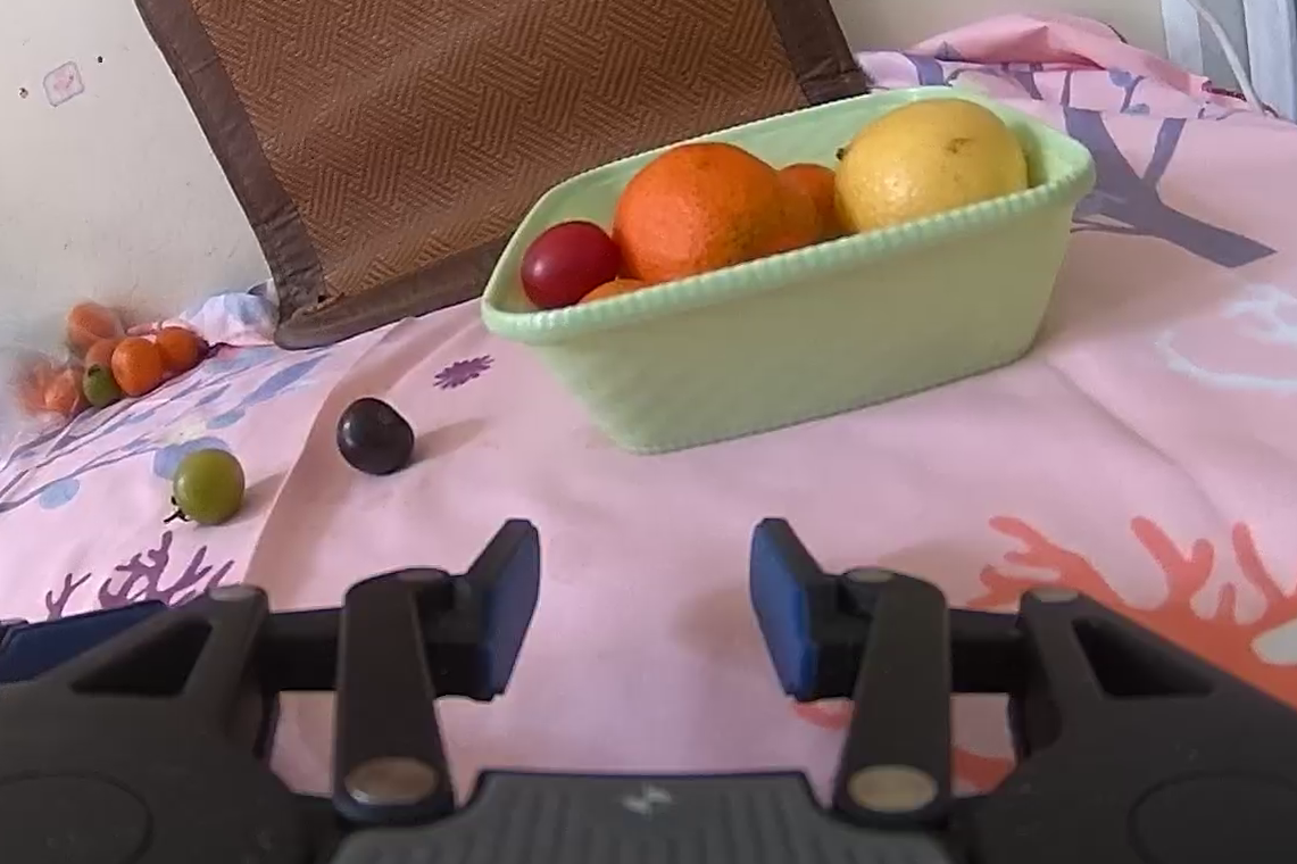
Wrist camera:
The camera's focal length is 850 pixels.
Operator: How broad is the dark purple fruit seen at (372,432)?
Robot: About 2.7 cm
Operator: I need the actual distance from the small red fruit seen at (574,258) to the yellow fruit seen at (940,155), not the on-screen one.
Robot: About 11.0 cm
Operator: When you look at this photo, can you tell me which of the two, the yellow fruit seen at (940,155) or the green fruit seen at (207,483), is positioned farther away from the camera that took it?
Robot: The green fruit
